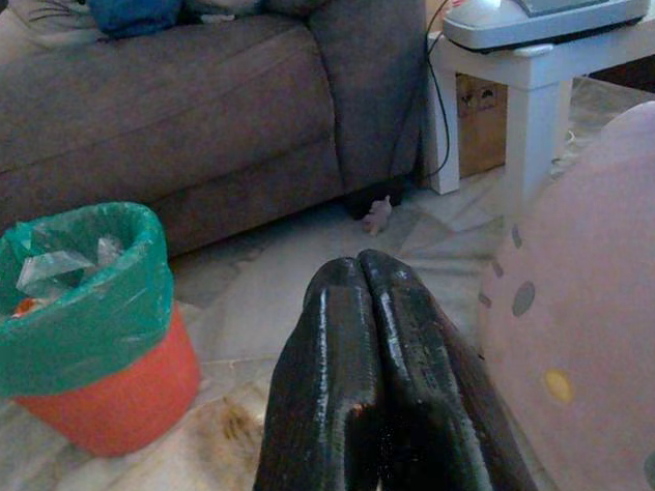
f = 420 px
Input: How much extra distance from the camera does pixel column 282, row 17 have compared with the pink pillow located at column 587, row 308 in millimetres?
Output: 358
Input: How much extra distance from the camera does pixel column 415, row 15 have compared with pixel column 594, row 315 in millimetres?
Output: 399
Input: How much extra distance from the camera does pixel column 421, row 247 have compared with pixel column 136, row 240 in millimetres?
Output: 341
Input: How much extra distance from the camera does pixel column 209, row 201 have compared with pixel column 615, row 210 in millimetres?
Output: 413
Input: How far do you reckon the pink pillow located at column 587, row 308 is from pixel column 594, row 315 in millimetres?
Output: 10
